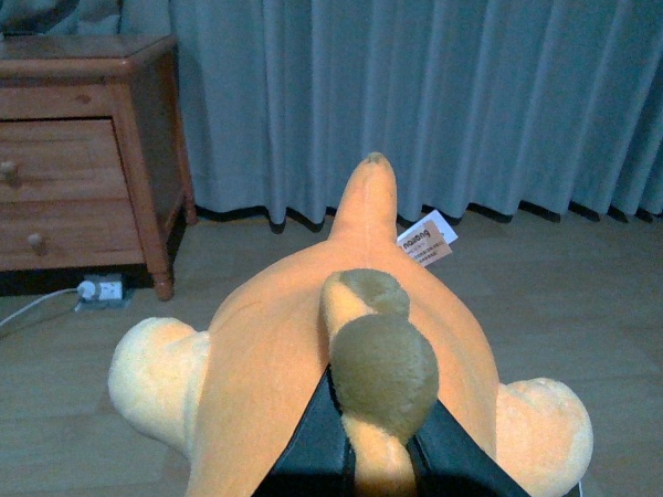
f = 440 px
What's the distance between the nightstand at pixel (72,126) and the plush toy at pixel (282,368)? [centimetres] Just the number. 80.4
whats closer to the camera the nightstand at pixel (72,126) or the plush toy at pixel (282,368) plush toy
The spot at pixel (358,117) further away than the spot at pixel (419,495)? yes
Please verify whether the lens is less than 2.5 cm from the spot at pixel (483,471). no
